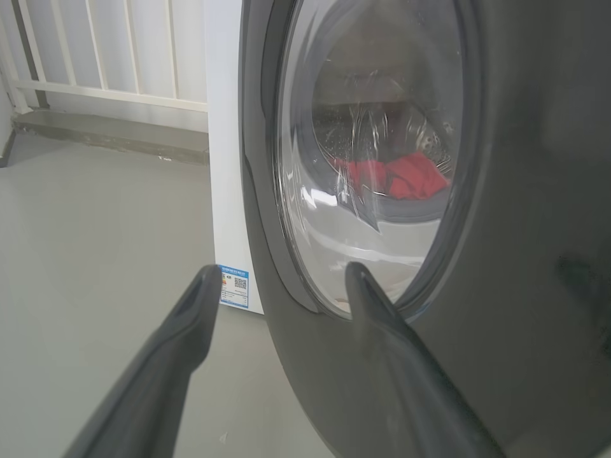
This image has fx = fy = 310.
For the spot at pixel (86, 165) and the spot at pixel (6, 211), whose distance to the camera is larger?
spot at pixel (86, 165)
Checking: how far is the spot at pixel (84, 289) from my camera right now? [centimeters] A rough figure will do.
71
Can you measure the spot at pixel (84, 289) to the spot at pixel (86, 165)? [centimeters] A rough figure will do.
76
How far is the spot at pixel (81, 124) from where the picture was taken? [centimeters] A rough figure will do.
129
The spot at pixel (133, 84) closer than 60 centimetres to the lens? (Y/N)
N.
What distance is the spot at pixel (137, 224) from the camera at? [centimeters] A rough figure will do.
93
